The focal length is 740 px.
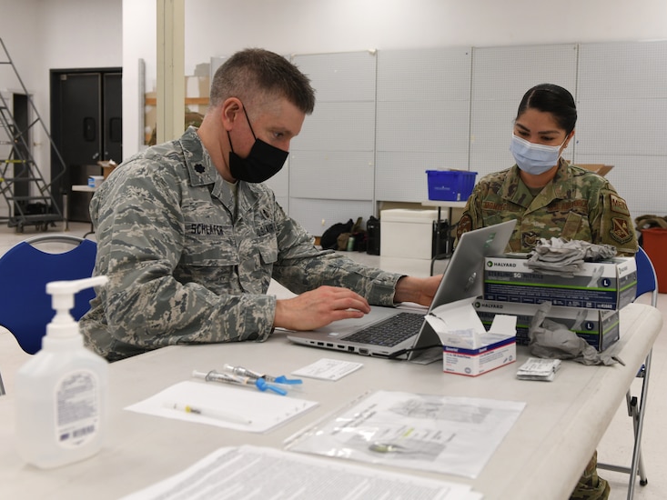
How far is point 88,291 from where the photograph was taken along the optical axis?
72.6 inches

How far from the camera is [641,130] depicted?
7163 mm

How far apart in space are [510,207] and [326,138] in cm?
639

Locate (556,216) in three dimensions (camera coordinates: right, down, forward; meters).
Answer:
(0.69, -0.10, 2.28)

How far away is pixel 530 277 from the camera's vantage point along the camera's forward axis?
139cm

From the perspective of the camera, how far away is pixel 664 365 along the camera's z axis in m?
3.71

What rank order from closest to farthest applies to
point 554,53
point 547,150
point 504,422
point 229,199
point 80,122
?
point 504,422 → point 229,199 → point 547,150 → point 554,53 → point 80,122

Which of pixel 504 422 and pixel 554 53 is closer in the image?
pixel 504 422

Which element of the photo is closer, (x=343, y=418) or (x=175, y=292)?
(x=343, y=418)

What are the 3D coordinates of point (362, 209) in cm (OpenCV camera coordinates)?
(34, -47, 853)

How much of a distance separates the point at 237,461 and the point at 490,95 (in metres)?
7.34

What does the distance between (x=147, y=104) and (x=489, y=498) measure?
9.48m

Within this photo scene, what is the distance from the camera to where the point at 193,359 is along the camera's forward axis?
1296mm

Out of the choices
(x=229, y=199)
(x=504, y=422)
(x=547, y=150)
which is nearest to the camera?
(x=504, y=422)

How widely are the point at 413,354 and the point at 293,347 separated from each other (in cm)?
24

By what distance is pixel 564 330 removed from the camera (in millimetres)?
1336

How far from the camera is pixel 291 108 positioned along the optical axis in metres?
1.68

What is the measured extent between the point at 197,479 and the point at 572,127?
1.90 m

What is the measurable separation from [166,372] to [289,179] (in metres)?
7.79

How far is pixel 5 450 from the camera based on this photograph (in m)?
0.86

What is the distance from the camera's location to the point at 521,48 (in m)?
7.55

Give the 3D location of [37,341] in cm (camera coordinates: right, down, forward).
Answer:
(-67, 21, 169)

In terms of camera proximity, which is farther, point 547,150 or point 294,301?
point 547,150
